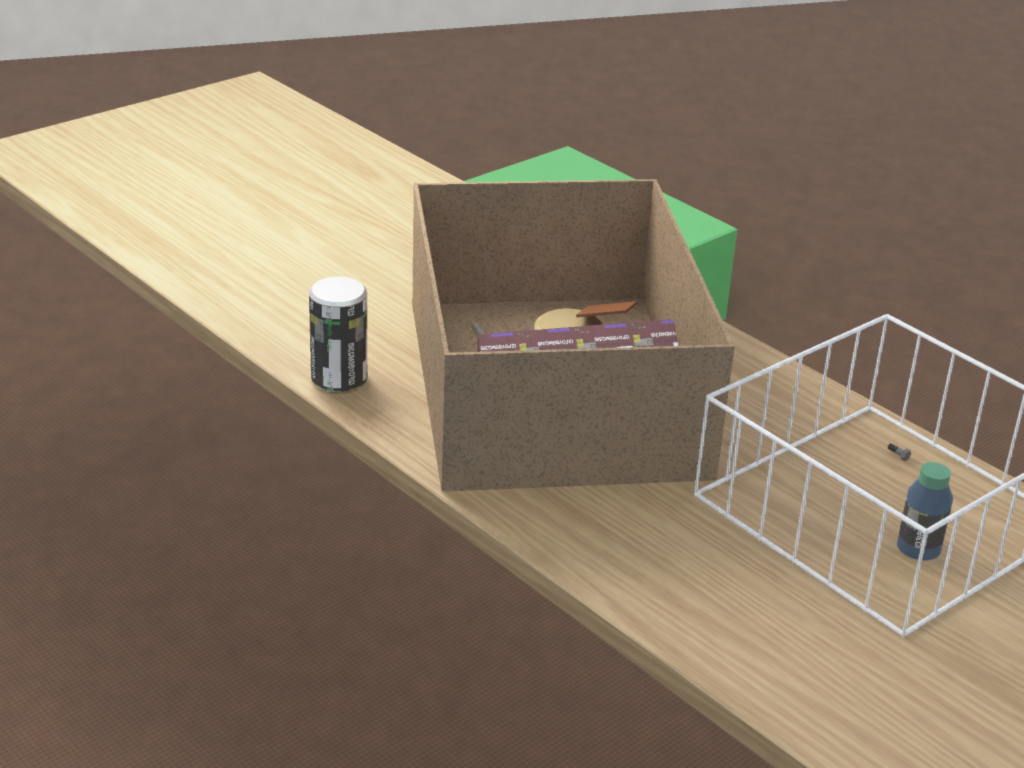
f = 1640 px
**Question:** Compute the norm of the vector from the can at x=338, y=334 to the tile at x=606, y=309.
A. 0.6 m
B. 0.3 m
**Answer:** B.

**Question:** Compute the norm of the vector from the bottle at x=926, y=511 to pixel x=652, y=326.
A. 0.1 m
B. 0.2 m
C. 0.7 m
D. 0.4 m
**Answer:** D.

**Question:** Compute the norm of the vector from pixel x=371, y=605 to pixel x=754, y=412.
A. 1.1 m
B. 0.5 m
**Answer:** A.

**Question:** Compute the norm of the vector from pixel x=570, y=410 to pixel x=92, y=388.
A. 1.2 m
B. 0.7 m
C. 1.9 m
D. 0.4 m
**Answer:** C.

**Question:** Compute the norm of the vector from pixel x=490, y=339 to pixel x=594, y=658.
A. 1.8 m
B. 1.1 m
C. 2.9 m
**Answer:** B.

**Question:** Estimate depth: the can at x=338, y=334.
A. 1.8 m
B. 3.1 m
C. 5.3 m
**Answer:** A.

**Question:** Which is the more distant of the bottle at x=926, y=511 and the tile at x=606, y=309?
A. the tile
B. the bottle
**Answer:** A.

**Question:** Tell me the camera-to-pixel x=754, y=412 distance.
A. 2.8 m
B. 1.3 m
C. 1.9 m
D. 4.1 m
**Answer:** C.

